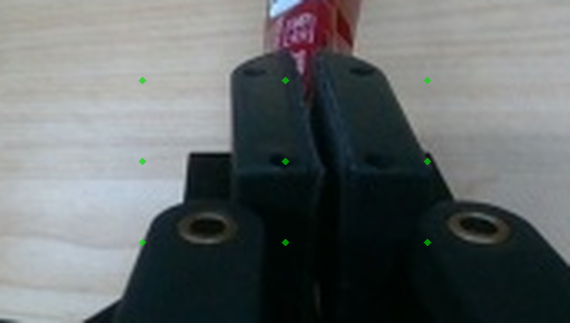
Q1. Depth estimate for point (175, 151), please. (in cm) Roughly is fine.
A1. About 20 centimeters from the camera.

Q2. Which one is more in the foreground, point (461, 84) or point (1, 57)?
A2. Point (461, 84) is closer.

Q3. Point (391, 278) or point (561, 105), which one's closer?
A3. It looks like point (391, 278) is nearer.

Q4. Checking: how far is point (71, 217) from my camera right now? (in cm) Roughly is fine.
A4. 19 centimeters or so.

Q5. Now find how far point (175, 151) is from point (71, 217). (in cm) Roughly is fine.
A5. I get 3 centimeters.

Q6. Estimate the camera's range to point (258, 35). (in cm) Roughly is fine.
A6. Close to 21 centimeters.

